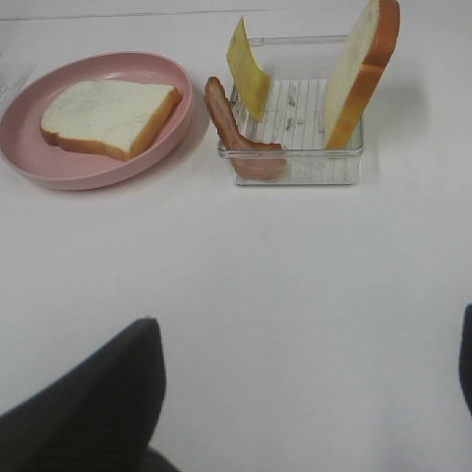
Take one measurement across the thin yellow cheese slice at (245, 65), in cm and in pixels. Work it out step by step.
Physical size ≈ 8.6 cm
Edge pixels: (232, 36), (265, 108)
Size in the image = √((265 − 232)² + (108 − 36)²) = 79 px
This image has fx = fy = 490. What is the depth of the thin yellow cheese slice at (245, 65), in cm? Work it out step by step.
Depth = focal length × physical size ÷ size in the image = 490 × 8.6 ÷ 79 = 53.3 cm
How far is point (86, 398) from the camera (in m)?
0.083
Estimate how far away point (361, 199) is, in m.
0.461
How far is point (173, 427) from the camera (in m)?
0.340
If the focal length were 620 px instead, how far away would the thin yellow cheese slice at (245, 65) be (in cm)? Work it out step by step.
Depth = focal length × physical size ÷ size in the image = 620 × 8.6 ÷ 79 = 67.5 cm
